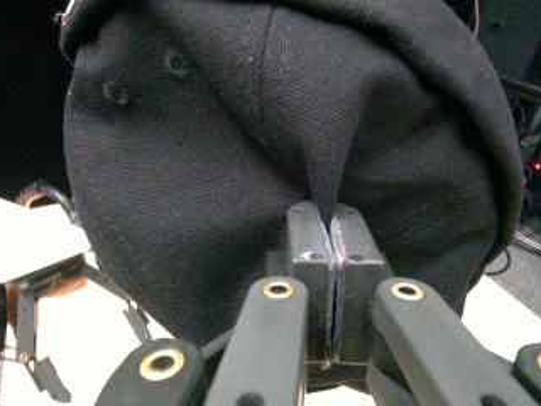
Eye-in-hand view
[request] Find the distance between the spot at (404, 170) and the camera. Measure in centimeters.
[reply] Approx. 11.7 cm
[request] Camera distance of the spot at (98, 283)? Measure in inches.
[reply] Approx. 12.2 in
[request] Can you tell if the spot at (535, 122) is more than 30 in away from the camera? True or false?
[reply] True
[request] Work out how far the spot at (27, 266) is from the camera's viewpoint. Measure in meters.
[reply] Approx. 0.262 m
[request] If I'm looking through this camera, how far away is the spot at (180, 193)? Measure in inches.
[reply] Approx. 4.9 in
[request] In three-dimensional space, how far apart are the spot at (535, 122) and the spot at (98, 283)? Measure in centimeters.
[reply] Approx. 187.8 cm
